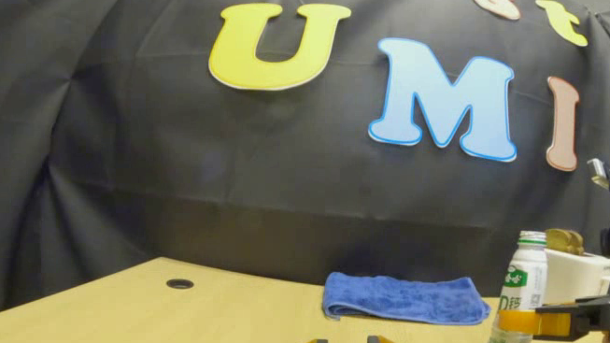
[request] Now find how far the spot at (357, 170) is from the bottle at (517, 304). Answer in centimeters. Round it. Leave out the unit.
[reply] 45
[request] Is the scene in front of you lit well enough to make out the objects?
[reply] Yes, the scene is lit well enough to make out the objects clearly.
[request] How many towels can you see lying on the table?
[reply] I can see one towel on the table.
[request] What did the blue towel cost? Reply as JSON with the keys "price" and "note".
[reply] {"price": null, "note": "I can't tell the towel's price from the photo."}
[request] farther from camera: the spot at (514, 63) than the bottle at (517, 304)?
[reply] Yes
